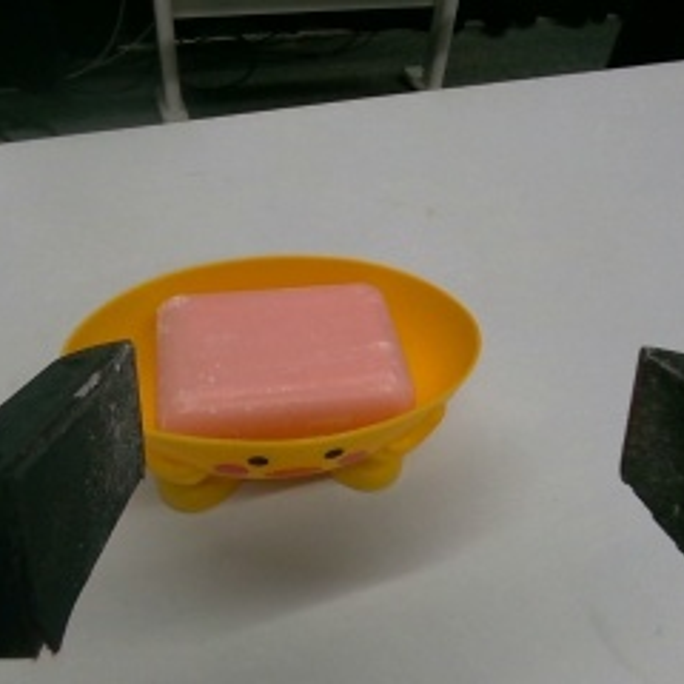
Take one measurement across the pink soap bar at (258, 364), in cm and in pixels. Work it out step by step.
Physical size ~ 7.3 cm
Edges: (157, 371), (402, 355)
Size in the image = sqrt((402 - 157)**2 + (371 - 355)**2) = 246 px
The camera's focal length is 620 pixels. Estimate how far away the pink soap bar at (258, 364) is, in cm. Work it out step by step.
Depth = focal length * physical size / size in the image = 620 * 7.3 / 246 = 18.4 cm
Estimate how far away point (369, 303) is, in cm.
20.3
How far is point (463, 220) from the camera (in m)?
0.328
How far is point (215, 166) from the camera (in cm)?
34.6
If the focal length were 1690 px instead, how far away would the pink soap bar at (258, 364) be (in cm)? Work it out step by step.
Depth = focal length * physical size / size in the image = 1690 * 7.3 / 246 = 50.2 cm
